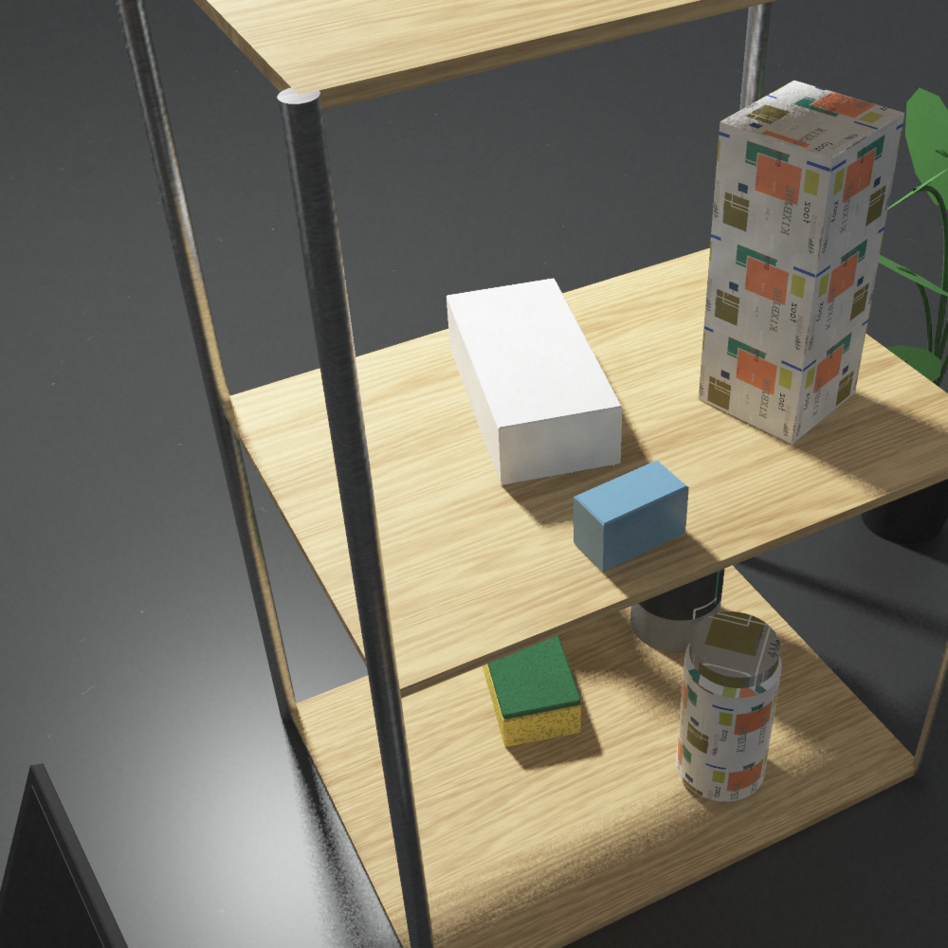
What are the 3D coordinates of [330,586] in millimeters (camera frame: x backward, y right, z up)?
(-700, -80, -62)

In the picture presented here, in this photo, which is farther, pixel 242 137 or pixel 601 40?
pixel 242 137

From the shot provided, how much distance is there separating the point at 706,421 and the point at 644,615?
11.94 inches

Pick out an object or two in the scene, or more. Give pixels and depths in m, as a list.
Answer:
- box (533, 382): 0.763 m
- jar (727, 705): 0.875 m

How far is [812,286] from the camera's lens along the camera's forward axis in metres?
0.703

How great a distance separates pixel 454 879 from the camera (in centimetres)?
91.3

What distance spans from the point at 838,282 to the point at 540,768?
457 mm

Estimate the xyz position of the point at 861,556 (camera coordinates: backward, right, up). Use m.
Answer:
(-1.155, 0.355, -0.076)

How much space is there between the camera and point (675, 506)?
27.50 inches

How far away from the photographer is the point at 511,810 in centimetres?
95.6

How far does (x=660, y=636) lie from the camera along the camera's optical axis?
106.0cm

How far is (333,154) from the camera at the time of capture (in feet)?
6.075

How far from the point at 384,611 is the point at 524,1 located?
0.905 ft

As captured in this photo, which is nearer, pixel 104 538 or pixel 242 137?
pixel 104 538

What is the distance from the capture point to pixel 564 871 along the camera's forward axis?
913mm

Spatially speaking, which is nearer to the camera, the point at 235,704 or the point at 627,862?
the point at 627,862

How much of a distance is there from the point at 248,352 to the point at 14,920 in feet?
2.615

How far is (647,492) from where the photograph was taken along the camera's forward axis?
692mm
